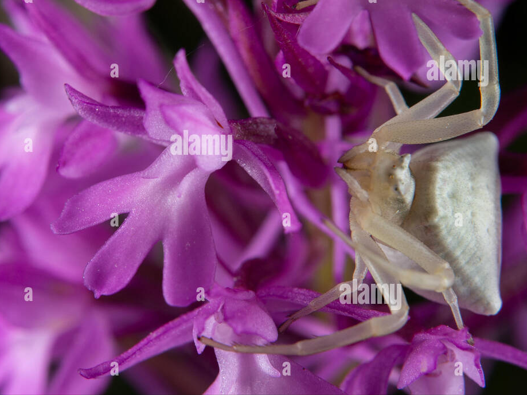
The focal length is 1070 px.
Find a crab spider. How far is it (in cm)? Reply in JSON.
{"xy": [421, 200], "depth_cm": 4.4}
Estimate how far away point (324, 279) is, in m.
0.054
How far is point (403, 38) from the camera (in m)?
0.042
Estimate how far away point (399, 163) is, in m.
0.045
